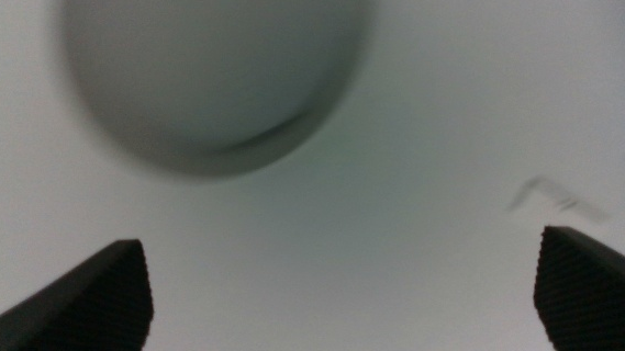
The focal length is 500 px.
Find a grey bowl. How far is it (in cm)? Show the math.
Location: (212, 60)
Endpoints: (69, 66), (355, 66)
Apparent size = 355 − 69 = 286 px
Real size ≈ 18.3 cm
Depth = focal length × real size ÷ apparent size = 500 × 18.3 ÷ 286 = 32.0 cm
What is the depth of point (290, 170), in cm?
30.8
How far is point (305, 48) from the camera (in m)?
0.305
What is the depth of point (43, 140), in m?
0.326
